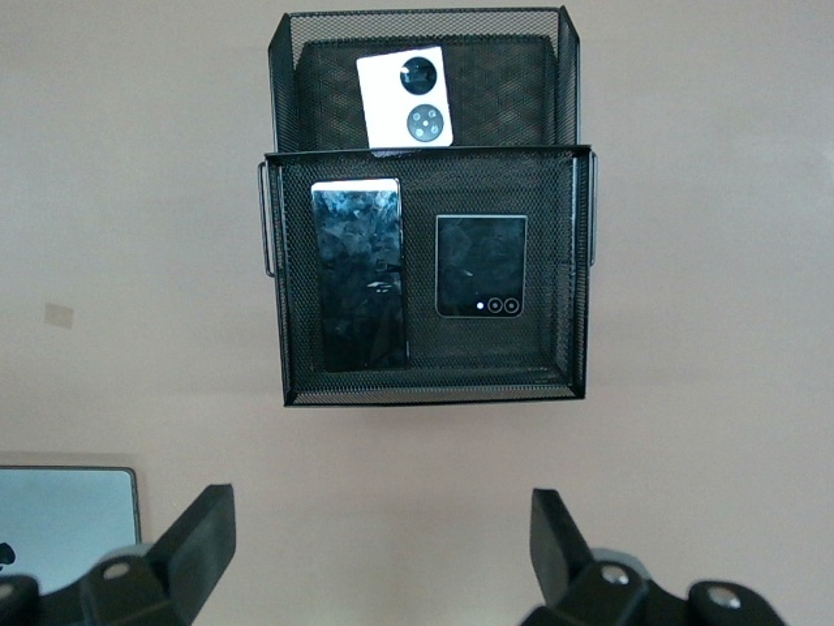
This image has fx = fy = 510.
the phone seen at 357,214 left or right of hand	left
the phone seen at 357,214 vertical displacement from fingertip boresight, wrist camera	11.1 cm up
jaw tips to the phone seen at 357,214 forward along the gripper's axis	25.3 cm
